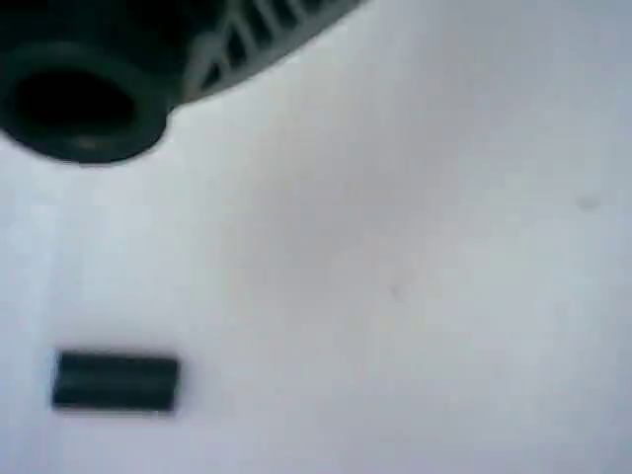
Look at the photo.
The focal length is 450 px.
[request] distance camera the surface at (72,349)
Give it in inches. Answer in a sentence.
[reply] The depth of the surface at (72,349) is 10.8 inches.
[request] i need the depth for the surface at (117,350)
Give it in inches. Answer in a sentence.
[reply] As far as I can tell, the surface at (117,350) is 10.8 inches from the camera.
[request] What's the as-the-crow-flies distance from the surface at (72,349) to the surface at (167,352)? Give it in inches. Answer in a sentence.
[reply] The distance from the surface at (72,349) to the surface at (167,352) is 2.3 inches.
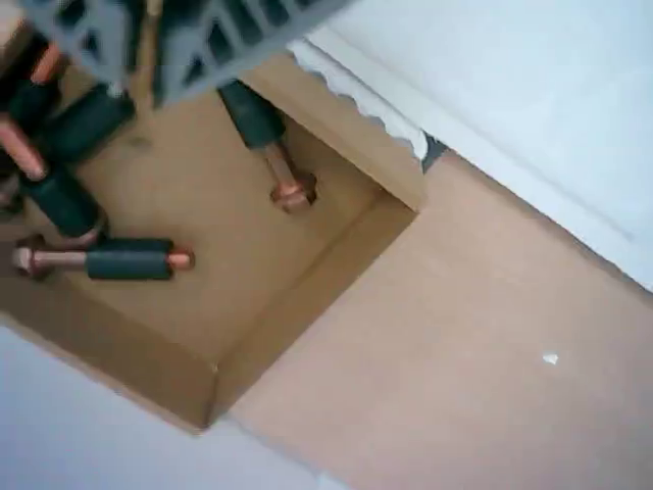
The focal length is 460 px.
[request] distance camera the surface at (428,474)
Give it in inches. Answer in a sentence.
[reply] The depth of the surface at (428,474) is 14.1 inches.
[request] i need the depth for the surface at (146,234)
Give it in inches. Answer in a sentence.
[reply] As far as I can tell, the surface at (146,234) is 11.5 inches from the camera.
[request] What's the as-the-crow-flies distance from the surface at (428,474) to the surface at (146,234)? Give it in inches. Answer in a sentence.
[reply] The distance from the surface at (428,474) to the surface at (146,234) is 10.8 inches.
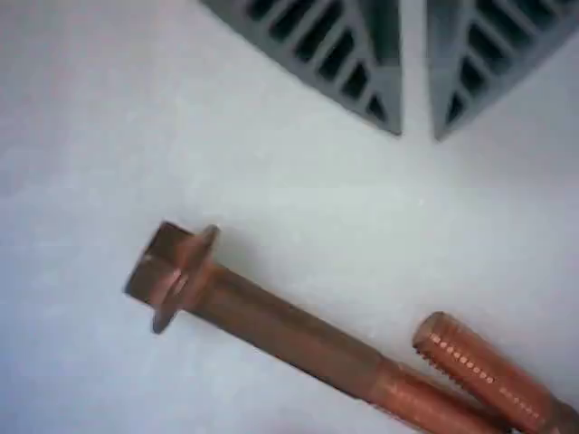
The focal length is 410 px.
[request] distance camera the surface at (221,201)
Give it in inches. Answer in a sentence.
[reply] The depth of the surface at (221,201) is 6.7 inches.
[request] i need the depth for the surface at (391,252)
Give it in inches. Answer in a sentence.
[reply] As far as I can tell, the surface at (391,252) is 6.6 inches from the camera.
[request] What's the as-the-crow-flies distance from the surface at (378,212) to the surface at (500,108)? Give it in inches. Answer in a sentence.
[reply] The distance from the surface at (378,212) to the surface at (500,108) is 2.8 inches.
